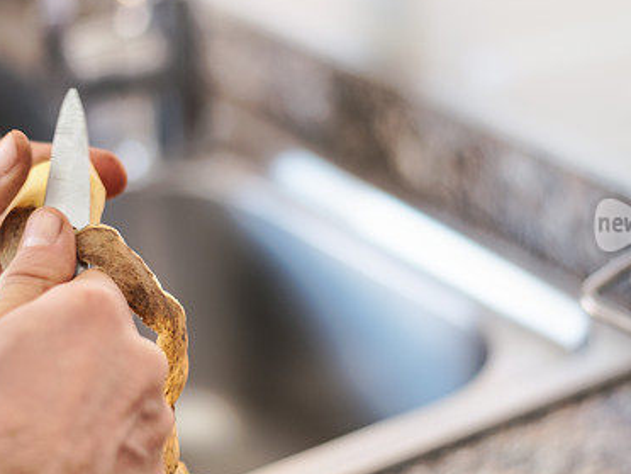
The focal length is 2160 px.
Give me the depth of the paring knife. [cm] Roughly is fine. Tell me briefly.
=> About 87 centimetres from the camera.
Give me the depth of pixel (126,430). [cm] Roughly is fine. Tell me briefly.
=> About 79 centimetres from the camera.
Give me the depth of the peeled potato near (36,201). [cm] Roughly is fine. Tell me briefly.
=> About 88 centimetres from the camera.
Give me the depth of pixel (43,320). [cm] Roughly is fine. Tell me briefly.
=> About 79 centimetres from the camera.
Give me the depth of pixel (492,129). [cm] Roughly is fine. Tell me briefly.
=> About 128 centimetres from the camera.
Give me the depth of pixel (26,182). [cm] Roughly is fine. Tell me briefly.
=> About 89 centimetres from the camera.
